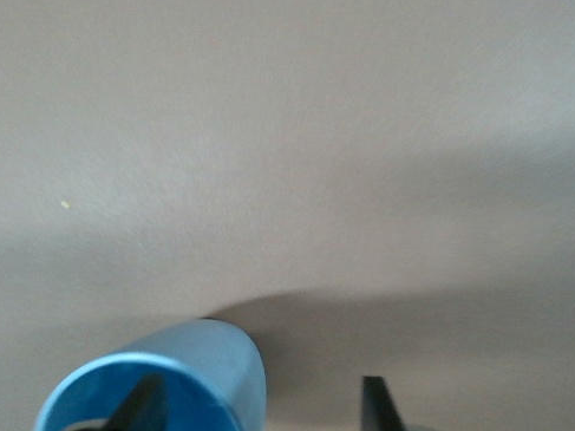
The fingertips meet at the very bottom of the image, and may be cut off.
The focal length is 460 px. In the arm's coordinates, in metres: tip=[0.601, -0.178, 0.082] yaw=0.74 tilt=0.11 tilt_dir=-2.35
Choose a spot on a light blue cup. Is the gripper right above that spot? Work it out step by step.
Light blue cup: pixel (221, 366)
Spot straight below the gripper: (290, 337)
Offset right in the picture ~ -0.018 m
Offset up in the picture ~ 0.013 m (as if seen from straight overhead; perspective puts the point's pixel below the landing spot)
Picture right, in the arm's axes = (cos(yaw), sin(yaw)) = (cos(0.74), sin(0.74)) = (0.738, 0.674)
Picture up, in the arm's axes = (-sin(yaw), cos(yaw)) = (-0.674, 0.738)
Move = offset right * picture right + offset up * picture up = -0.018 * (0.738, 0.674) + 0.013 * (-0.674, 0.738) = (-0.022, -0.003) m
New position = tip + move = (0.601, -0.178) + (-0.022, -0.003) = (0.579, -0.181) m
Distance to move = sqrt((-0.022)**2 + (-0.003)**2) = 0.022 m
Lined up (within 0.02 m)? 0.022 >= 0.02, so no
